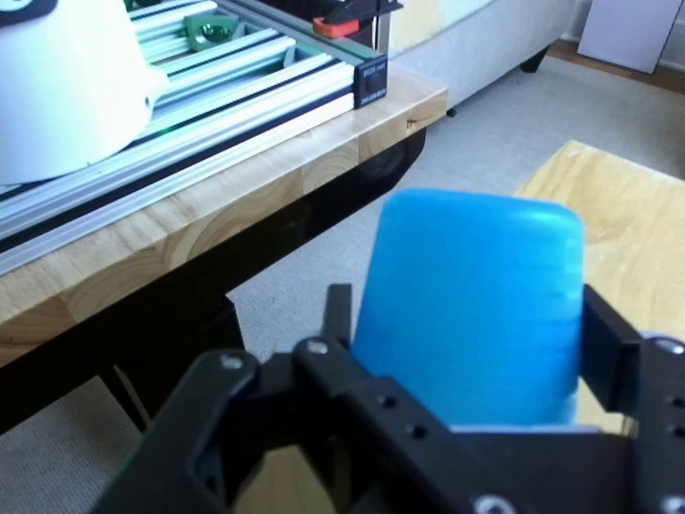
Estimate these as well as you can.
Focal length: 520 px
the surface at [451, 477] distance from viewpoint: 7.4 cm
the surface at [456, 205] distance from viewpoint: 13.8 cm
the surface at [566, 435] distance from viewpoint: 9.5 cm
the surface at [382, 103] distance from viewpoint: 46.4 cm
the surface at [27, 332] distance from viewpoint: 30.7 cm
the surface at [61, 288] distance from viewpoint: 31.0 cm
